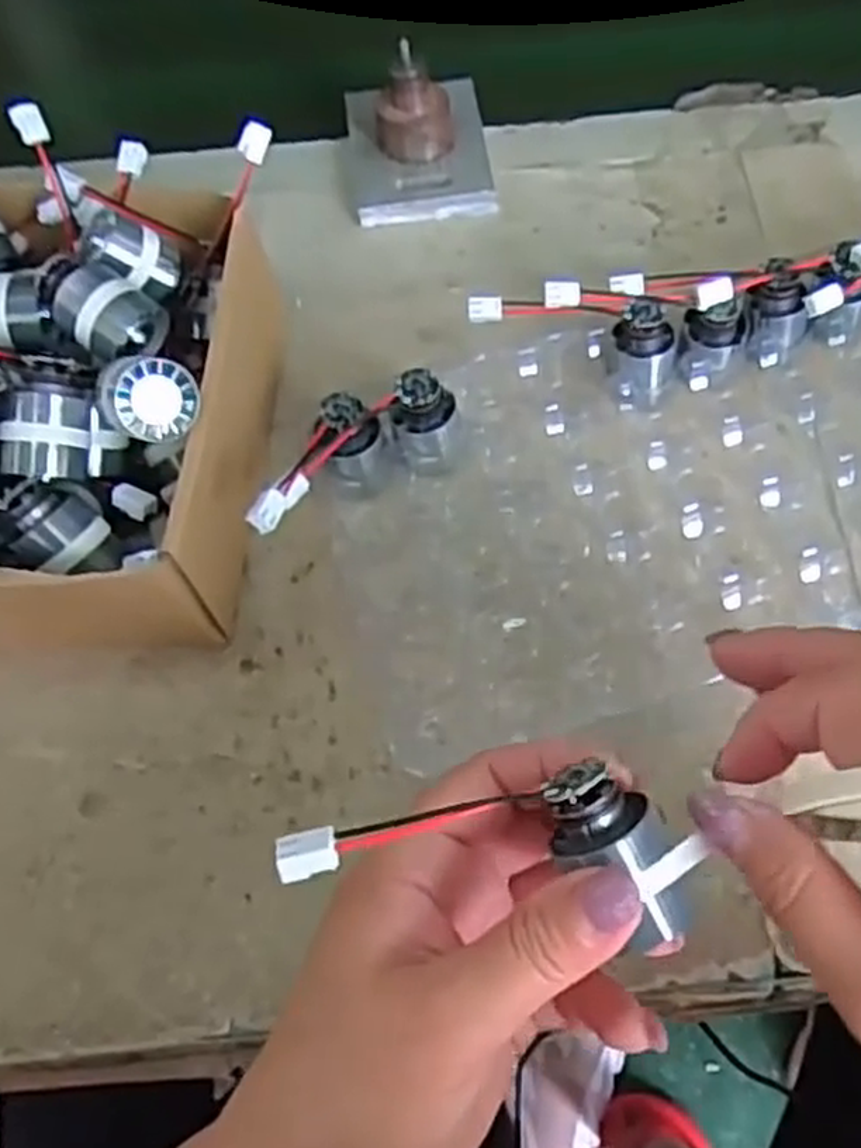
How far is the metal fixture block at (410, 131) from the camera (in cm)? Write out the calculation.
Edge pixels: (403, 36), (401, 223)
Real size ≈ 9.5 cm
Size in the image = sqrt((403 - 401)^2 + (223 - 36)^2) = 187 px
Focal length ≈ 1000 px
Distance from the camera = focal length * real size / size in the image = 1000 * 9.5 / 187 = 50.8 cm
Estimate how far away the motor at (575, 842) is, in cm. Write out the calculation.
Edge pixels: (274, 842), (685, 923)
Real size ≈ 10.1 cm
Size in the image = sqrt((685 - 274)^2 + (923 - 842)^2) = 419 px
Distance from the camera = focal length * real size / size in the image = 1000 * 10.1 / 419 = 24.1 cm
